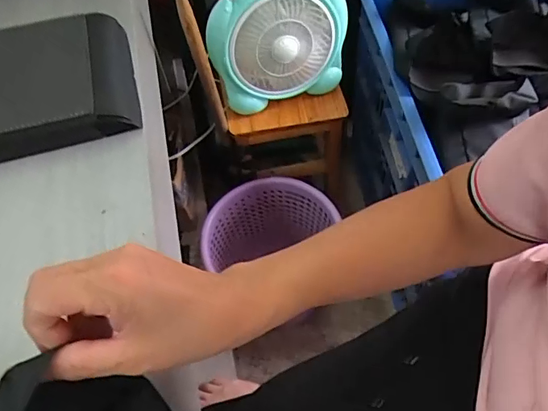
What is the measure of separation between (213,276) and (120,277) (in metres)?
0.061

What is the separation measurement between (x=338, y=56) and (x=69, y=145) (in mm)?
527

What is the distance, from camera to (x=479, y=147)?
744 millimetres

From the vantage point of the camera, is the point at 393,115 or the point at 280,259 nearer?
the point at 280,259

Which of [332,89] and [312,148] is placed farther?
[312,148]

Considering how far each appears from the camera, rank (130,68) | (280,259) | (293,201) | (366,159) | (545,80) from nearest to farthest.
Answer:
(280,259), (130,68), (545,80), (293,201), (366,159)

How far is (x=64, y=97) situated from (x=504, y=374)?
52.3cm

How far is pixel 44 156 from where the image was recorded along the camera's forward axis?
1.551 feet

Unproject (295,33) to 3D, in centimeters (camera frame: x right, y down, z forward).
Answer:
(3.6, -29.0, 79.9)

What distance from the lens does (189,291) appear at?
28.0 centimetres

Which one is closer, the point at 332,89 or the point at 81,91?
the point at 81,91

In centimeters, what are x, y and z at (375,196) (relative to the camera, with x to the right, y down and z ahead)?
(23.9, -2.2, 111.0)

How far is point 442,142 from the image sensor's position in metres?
0.745

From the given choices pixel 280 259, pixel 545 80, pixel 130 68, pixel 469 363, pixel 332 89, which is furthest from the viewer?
pixel 332 89

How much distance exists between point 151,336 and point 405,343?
0.955ft

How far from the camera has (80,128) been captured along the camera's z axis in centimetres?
46.9

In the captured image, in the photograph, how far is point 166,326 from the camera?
27.2 centimetres

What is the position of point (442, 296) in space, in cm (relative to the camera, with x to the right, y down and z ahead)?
(16.3, 8.7, 45.8)

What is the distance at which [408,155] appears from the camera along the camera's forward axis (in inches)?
33.39

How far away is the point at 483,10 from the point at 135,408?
91.0cm

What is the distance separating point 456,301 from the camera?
1.487ft

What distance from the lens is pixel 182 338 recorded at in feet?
0.903

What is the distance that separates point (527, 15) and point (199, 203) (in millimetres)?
721
